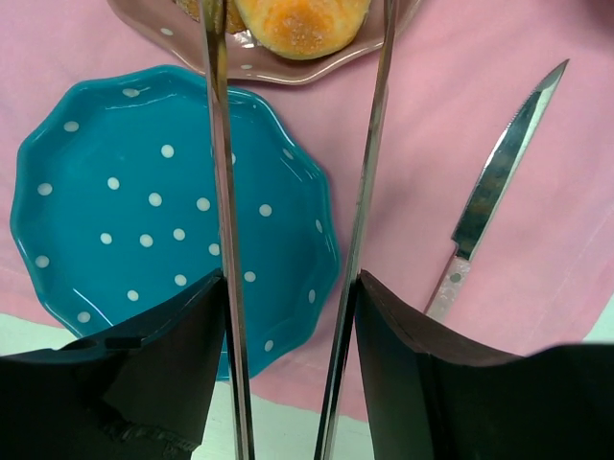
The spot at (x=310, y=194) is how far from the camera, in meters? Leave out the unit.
0.212
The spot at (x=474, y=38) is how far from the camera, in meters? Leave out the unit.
0.193
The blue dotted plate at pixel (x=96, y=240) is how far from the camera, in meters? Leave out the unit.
0.236
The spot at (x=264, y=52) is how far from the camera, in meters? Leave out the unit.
0.195
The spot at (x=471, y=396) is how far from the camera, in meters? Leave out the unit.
0.050
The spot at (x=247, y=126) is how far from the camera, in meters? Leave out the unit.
0.206
